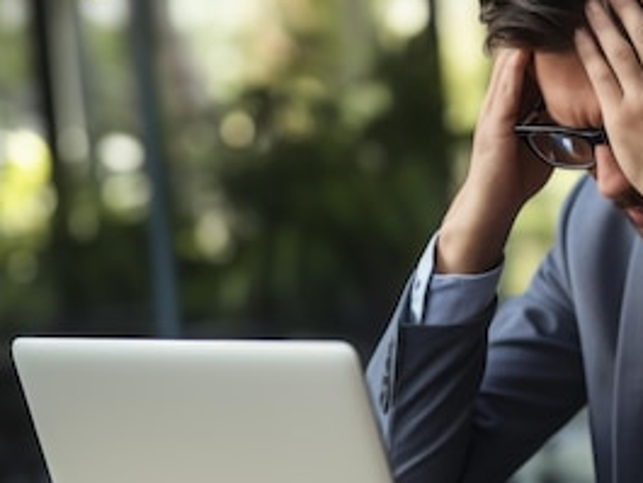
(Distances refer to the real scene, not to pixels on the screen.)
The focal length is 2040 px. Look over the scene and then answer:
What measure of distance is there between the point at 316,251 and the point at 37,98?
2.97ft

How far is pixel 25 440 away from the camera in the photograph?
585 centimetres

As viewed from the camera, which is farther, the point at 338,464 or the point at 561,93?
the point at 561,93

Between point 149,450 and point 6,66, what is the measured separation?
13.6 ft

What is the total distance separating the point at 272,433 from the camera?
1.67 m

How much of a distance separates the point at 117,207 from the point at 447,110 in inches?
40.3

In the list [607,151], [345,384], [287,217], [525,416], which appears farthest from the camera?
[287,217]

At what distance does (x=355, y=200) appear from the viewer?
5705mm

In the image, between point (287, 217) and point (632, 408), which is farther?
point (287, 217)

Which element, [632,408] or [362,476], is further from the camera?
[632,408]

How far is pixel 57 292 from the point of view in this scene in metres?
5.84

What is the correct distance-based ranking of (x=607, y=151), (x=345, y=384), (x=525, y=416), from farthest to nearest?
(x=525, y=416), (x=607, y=151), (x=345, y=384)

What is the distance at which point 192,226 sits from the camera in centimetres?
587

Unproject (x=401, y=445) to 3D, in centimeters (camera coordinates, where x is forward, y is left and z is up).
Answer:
(228, -9, -23)

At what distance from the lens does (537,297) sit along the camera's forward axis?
251cm

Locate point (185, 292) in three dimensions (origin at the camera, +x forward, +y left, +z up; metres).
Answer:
(5.89, 0.39, -0.15)

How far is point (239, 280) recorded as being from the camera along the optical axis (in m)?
5.85

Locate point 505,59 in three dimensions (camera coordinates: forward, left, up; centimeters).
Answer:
(216, -20, 19)

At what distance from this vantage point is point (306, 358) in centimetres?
160

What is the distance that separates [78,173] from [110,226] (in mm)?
176

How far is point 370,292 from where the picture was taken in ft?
18.8

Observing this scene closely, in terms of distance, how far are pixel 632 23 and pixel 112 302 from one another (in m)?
4.02

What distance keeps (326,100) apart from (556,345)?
3.32m
